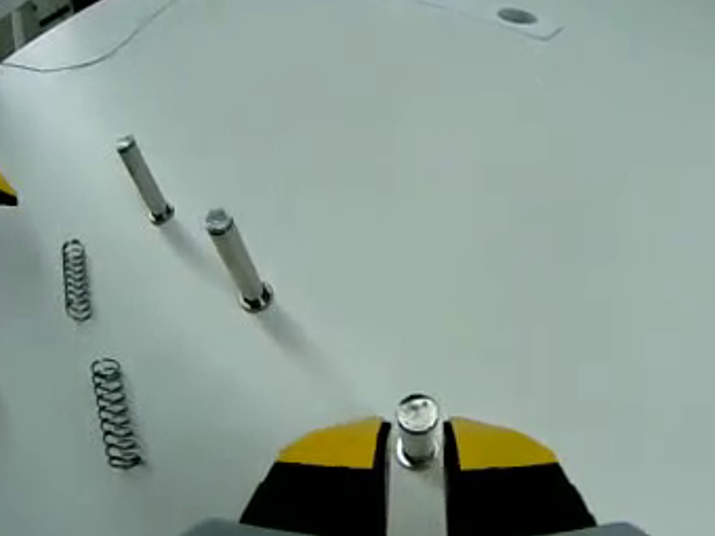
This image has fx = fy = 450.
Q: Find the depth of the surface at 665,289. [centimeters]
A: It's about 18.9 centimeters away.
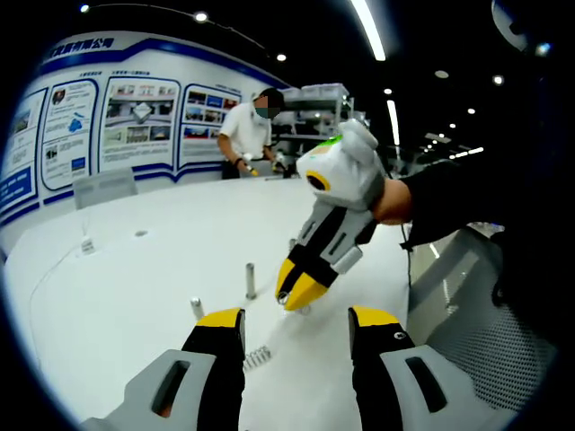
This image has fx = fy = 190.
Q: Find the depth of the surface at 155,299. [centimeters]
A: It's about 21.6 centimeters away.
